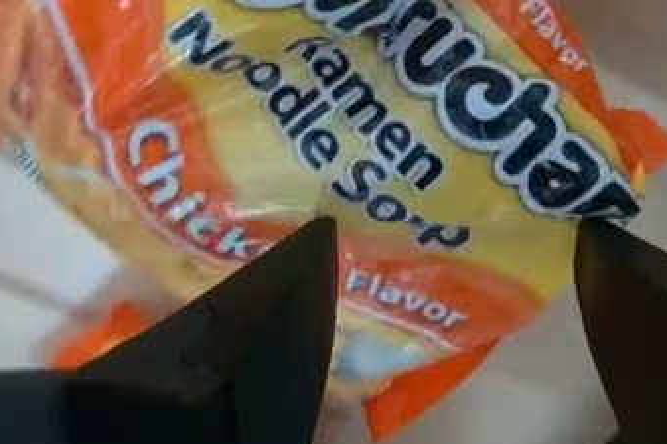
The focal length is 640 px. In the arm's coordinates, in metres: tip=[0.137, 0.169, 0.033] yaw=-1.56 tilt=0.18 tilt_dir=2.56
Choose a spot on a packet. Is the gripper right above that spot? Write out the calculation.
Packet: at (249, 44)
Where the gripper would land: (462, 246)
Error right in the image ~ -0.033 m
Error up in the image ~ 0.034 m
Image right, in the arm's axes = (cos(yaw), sin(yaw)) = (cos(-1.56), sin(-1.56)) = (0.011, -1.000)
Image up, in the arm's axes = (-sin(yaw), cos(yaw)) = (1.000, 0.011)
Move = error right * image right + error up * image up = -0.033 * (0.011, -1.000) + 0.034 * (1.000, 0.011) = (0.034, 0.033) m
Goal = tip + move = (0.137, 0.169) + (0.034, 0.033) = (0.171, 0.202) m
Length of the move = sqrt(0.034**2 + 0.033**2) = 0.047 m
Lined up (within 0.02 m)? 0.047 >= 0.02, so no
